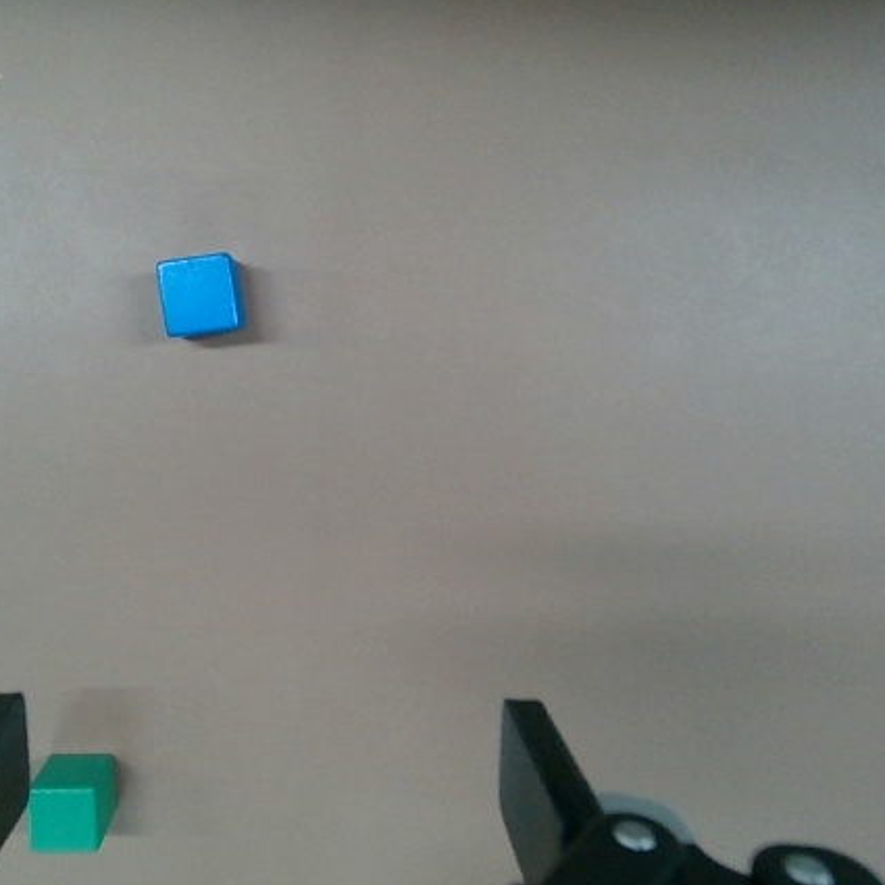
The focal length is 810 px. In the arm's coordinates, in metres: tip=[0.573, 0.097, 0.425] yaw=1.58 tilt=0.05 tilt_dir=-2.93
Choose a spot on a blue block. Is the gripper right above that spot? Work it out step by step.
Blue block: pixel (198, 286)
Where the gripper would land: (312, 469)
Offset right in the image ≈ -0.072 m
Offset up in the image ≈ 0.129 m
Image right, in the arm's axes = (cos(yaw), sin(yaw)) = (cos(1.58), sin(1.58)) = (-0.009, 1.000)
Image up, in the arm's axes = (-sin(yaw), cos(yaw)) = (-1.000, -0.009)
Move = offset right · image right + offset up · image up = -0.072 · (-0.009, 1.000) + 0.129 · (-1.000, -0.009) = (-0.128, -0.073) m
Target = tip + move = (0.573, 0.097) + (-0.128, -0.073) = (0.445, 0.024) m
Length of the move = √((-0.128)² + (-0.073)²) = 0.147 m
Lined up (within 0.02 m)? 0.147 ≥ 0.02, so no
